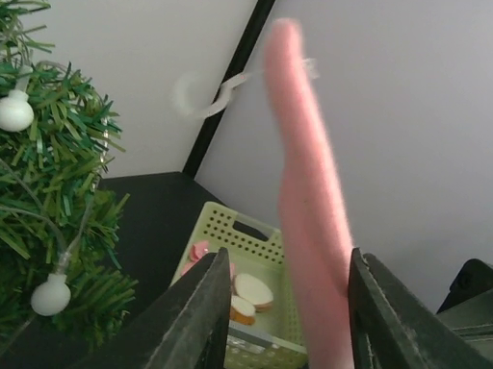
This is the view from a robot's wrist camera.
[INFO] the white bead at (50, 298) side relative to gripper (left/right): Left
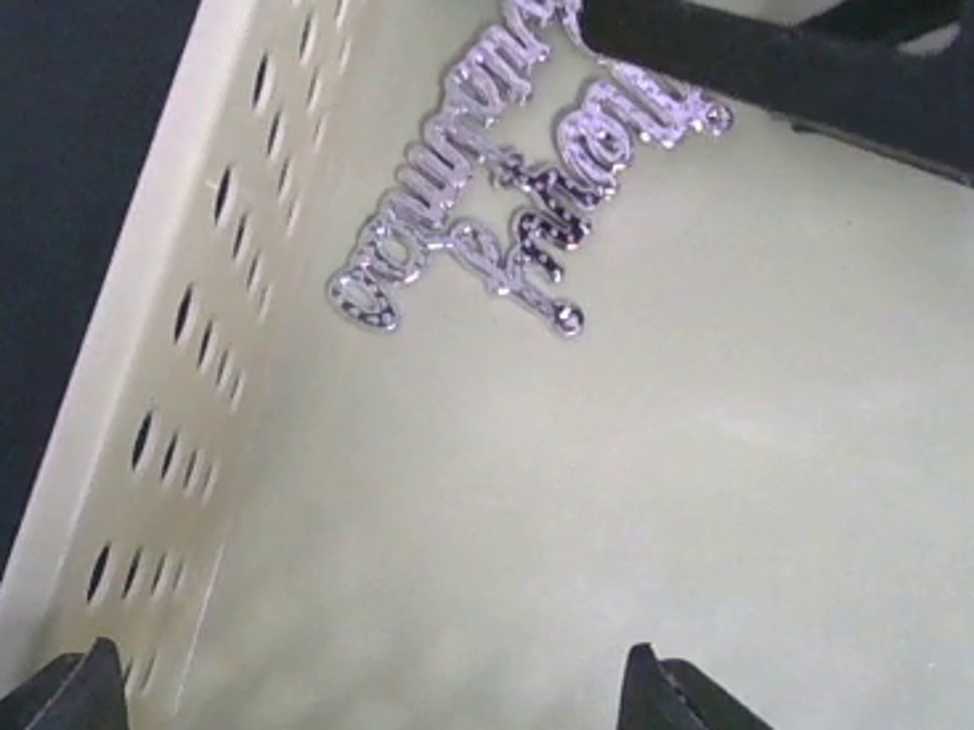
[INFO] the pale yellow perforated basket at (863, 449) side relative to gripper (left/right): Right
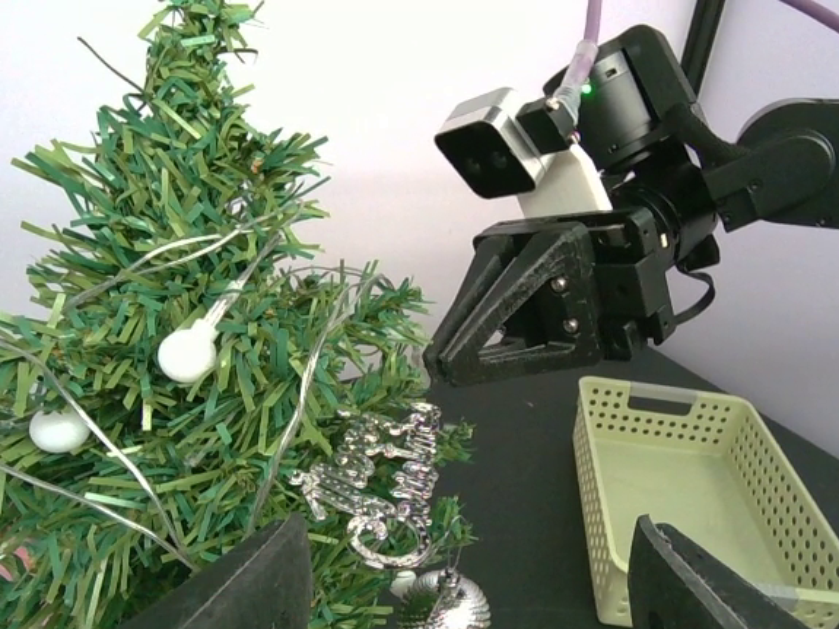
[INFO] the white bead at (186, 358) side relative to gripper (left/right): Left
